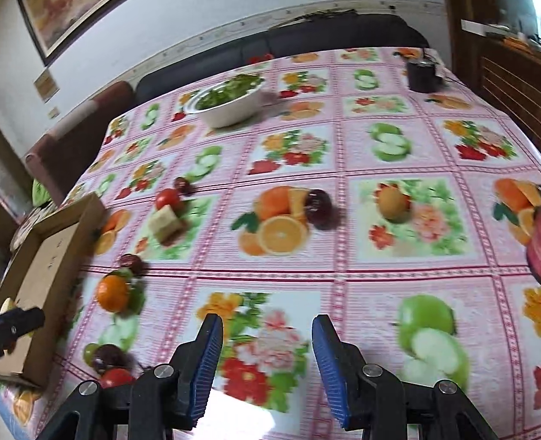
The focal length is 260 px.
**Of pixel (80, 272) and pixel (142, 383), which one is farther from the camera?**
pixel (80, 272)

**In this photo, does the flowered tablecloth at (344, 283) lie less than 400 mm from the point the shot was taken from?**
Yes.

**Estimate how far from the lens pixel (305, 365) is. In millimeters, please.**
139

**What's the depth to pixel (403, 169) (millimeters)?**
241

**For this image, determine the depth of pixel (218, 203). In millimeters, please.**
286

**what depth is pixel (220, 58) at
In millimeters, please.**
1349

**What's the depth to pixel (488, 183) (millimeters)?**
195

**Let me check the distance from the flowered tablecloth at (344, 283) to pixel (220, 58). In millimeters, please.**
1589

